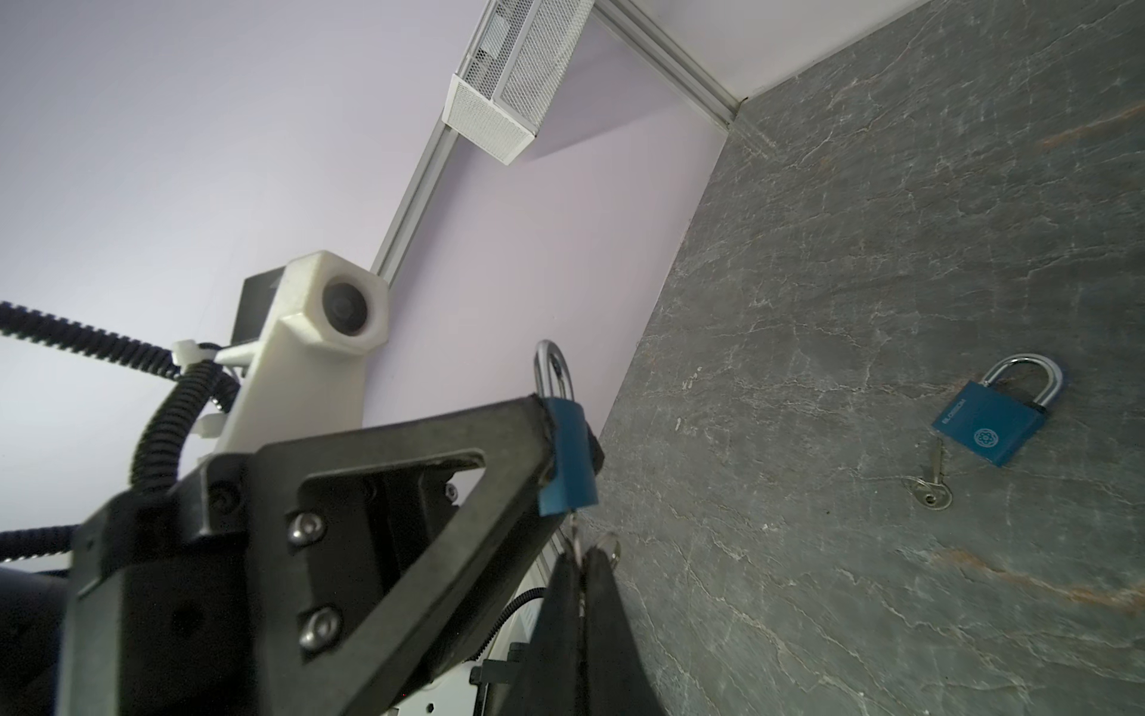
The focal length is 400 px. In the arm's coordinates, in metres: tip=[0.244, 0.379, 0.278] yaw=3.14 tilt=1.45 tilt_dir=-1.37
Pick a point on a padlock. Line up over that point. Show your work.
Padlock: pixel (984, 419)
Where the gripper would land: (574, 574)
Gap right in the image ≈ 0.056 m
Gap up in the image ≈ 0.113 m
Image right, in the arm's axes = (cos(yaw), sin(yaw)) = (cos(3.14), sin(3.14)) = (-1.000, 0.002)
Image up, in the arm's axes = (-sin(yaw), cos(yaw)) = (-0.002, -1.000)
Move = gap right * image right + gap up * image up = 0.056 * (-1.000, 0.002) + 0.113 * (-0.002, -1.000) = (-0.056, -0.113) m
Goal = tip + move = (0.244, 0.379) + (-0.056, -0.113) = (0.188, 0.266) m
Length of the move = sqrt((-0.056)^2 + (-0.113)^2) = 0.126 m
Already lined up (within 0.02 m)? 0.126 >= 0.02, so no
